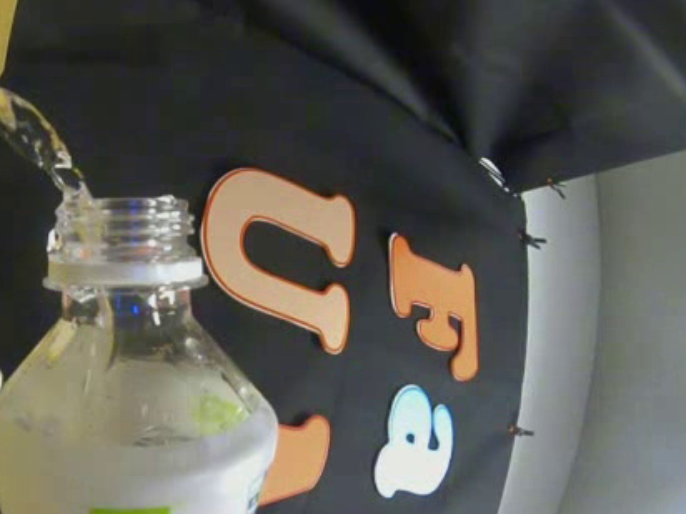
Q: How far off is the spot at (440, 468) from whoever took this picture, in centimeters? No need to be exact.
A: Approximately 99 cm.
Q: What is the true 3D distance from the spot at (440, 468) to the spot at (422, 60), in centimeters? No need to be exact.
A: 92 cm
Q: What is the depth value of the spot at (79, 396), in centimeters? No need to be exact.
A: Looks like 7 cm.
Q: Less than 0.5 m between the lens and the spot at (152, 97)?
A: nope
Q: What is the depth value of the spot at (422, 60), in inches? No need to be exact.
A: Estimated at 43 in.
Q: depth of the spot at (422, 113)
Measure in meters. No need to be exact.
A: Approximately 1.24 m.
